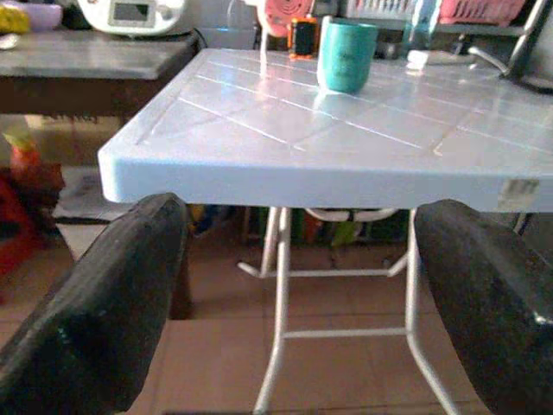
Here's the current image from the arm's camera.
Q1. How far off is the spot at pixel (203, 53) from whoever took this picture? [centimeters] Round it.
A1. 84 centimeters from the camera.

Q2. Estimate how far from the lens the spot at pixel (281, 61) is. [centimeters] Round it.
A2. Estimated at 77 centimeters.

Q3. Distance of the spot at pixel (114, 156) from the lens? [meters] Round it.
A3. The camera is 0.29 meters from the spot at pixel (114, 156).

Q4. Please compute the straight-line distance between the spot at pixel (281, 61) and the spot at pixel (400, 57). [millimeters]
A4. Estimated: 351 millimeters.

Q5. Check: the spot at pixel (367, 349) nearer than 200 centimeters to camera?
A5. yes

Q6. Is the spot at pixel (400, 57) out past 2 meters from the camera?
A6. no

